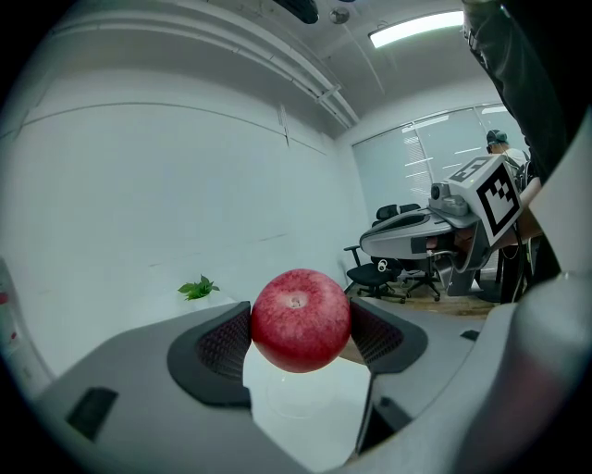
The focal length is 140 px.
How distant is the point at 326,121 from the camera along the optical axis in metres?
2.217

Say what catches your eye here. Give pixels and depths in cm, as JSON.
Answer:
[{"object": "apple", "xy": [301, 319], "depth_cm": 6.5}]

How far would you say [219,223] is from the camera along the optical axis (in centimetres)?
83.0

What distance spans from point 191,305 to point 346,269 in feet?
6.381

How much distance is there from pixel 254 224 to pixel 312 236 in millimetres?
683

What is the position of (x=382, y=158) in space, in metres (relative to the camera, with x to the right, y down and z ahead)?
(1.387, -1.232, 1.908)

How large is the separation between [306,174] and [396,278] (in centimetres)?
151.1

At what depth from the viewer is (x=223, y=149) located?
0.862 meters

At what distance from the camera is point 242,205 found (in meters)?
0.960

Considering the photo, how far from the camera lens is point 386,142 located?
5.880ft

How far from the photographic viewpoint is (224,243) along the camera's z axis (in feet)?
2.766

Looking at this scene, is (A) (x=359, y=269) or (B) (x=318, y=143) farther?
(B) (x=318, y=143)

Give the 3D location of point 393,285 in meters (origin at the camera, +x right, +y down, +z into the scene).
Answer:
(1.447, 0.773, 1.789)

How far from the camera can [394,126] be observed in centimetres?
161.4

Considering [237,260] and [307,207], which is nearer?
[237,260]

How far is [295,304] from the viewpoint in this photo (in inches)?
2.87

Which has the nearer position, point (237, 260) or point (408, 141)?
point (237, 260)

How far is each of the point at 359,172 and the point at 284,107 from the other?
61.80 inches
